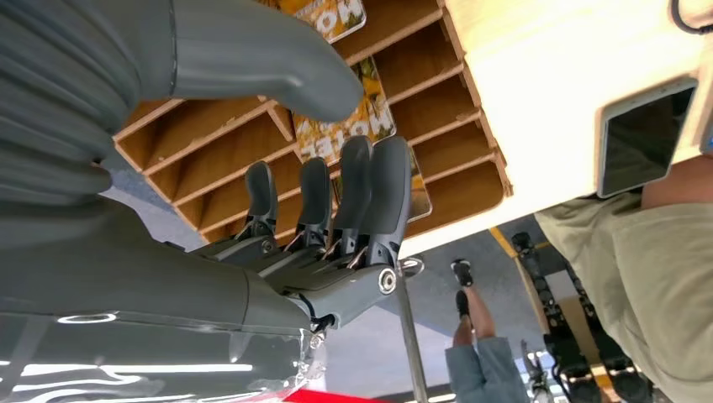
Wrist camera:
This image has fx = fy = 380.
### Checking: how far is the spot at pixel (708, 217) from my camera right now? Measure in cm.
About 49.1 cm

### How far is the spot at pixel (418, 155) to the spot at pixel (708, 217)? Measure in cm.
About 50.2 cm

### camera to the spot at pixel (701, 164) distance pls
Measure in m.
About 0.515 m

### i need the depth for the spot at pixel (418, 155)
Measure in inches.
About 9.0 in

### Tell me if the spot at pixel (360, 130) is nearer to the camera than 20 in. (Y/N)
Y

